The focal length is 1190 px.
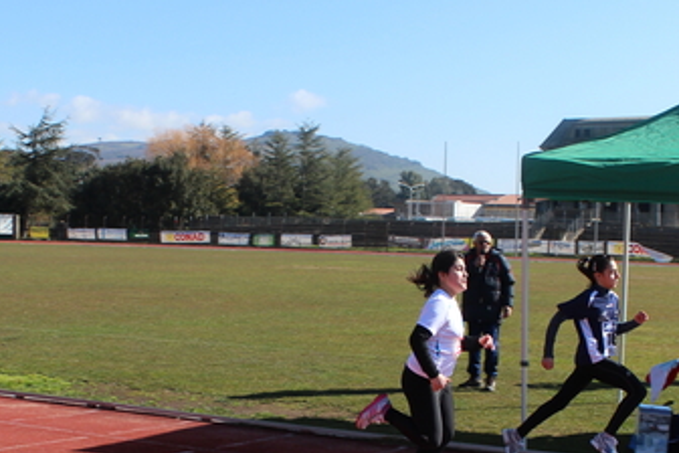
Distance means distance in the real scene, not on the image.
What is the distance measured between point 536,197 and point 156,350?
871 centimetres

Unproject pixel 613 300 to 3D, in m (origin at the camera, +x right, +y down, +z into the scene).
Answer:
(2.30, 0.63, 10.04)

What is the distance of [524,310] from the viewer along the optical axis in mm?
11163

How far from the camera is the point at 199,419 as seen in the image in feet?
39.6

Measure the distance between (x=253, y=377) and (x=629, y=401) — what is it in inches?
263

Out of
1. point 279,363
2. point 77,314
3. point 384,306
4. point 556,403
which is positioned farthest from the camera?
point 384,306

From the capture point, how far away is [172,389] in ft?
47.1

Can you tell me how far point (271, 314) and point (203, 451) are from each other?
48.8ft

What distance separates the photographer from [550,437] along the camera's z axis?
11.6 metres

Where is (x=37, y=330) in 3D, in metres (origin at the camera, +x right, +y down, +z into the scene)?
(-5.36, 1.85, 20.97)

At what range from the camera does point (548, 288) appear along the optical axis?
127ft

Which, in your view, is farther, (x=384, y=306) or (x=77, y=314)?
(x=384, y=306)

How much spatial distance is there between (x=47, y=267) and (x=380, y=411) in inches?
1416

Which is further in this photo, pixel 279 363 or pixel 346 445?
pixel 279 363

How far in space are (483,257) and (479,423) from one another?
10.1ft

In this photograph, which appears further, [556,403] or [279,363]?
[279,363]

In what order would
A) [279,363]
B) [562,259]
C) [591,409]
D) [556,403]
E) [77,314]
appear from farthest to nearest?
[562,259] → [77,314] → [279,363] → [591,409] → [556,403]

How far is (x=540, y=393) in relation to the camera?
14.8 meters

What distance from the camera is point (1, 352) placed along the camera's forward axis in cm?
1784

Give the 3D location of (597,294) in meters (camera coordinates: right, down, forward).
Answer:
(2.13, 0.57, 9.89)

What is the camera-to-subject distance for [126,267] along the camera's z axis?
44193mm

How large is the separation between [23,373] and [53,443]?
519 centimetres

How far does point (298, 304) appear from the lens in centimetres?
2855
